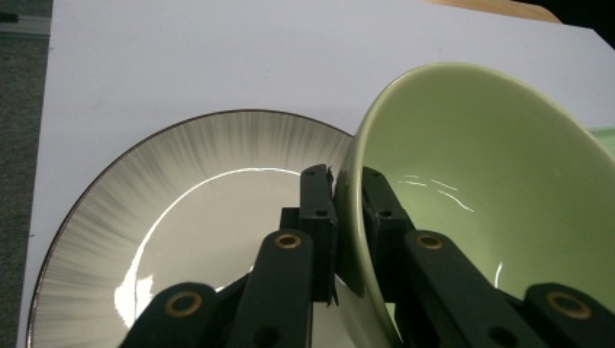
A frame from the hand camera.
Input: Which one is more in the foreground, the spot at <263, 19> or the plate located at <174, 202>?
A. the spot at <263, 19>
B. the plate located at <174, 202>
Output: B.
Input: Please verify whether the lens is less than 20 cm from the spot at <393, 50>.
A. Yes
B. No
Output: B.
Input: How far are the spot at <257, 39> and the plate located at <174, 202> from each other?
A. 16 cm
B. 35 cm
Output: A.
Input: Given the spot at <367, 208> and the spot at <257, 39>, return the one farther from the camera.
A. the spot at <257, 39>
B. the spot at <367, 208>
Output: A.
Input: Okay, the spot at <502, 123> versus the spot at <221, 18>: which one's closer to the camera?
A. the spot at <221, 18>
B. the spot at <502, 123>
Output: B.
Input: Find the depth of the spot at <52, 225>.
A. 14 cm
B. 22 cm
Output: A.
